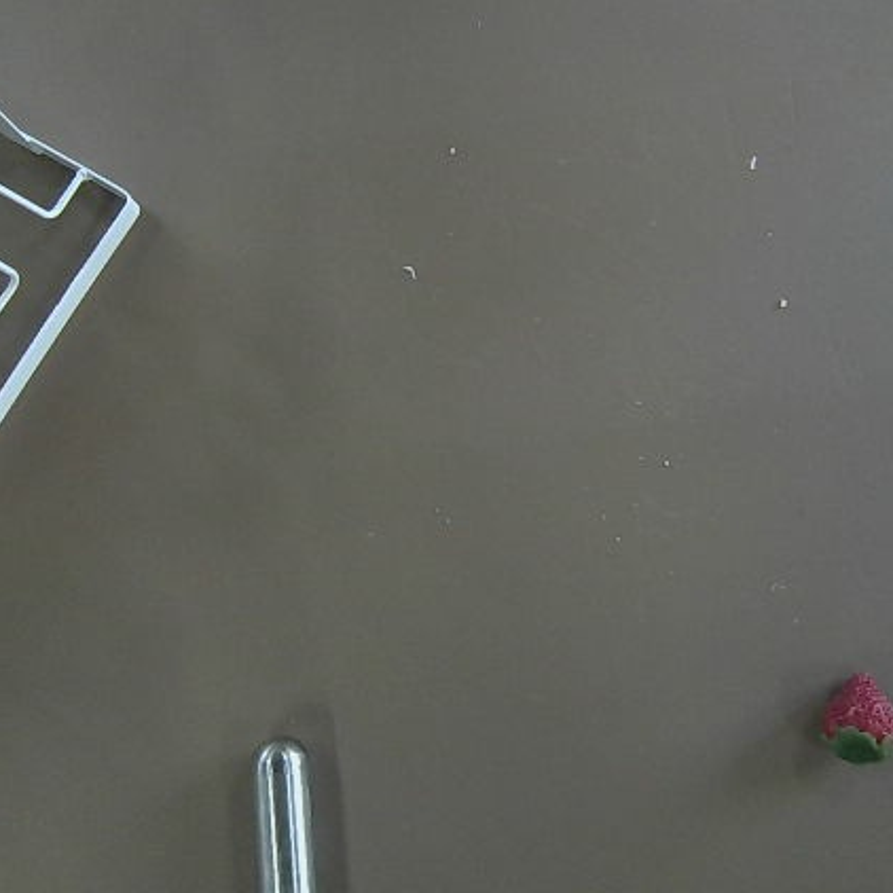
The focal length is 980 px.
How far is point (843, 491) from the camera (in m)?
0.457
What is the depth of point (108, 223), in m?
0.452
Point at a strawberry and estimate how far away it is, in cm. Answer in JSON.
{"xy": [864, 724], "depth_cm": 41.6}
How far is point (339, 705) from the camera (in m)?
0.425
